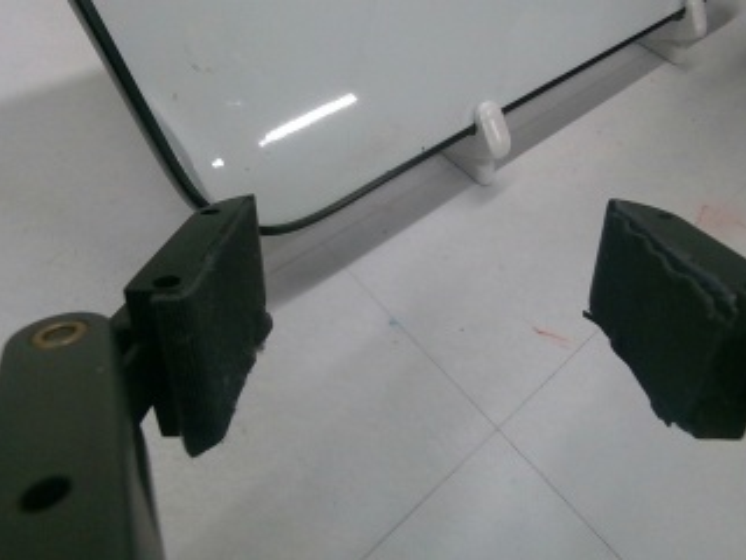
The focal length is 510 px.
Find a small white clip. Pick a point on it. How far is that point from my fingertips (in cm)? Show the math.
Where the fingertips would meet: pixel (421, 258), depth ≈ 10.8 cm
Small white clip: pixel (483, 148), depth ≈ 20.4 cm
Forward = object depth − fingertip depth = 20.4 − 10.8 = 9.6 cm
Right of the fingertips ≈ 3.0 cm
Down from the fingertips ≈ -4.9 cm
Total distance = √(forward² + right² + down²) = √(9.6² + 3.0² + (-4.9)²) = 11.2 cm
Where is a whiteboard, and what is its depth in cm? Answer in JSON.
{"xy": [297, 94], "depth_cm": 15.6}
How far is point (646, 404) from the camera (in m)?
0.17
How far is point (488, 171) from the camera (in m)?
0.22
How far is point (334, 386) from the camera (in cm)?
16.3
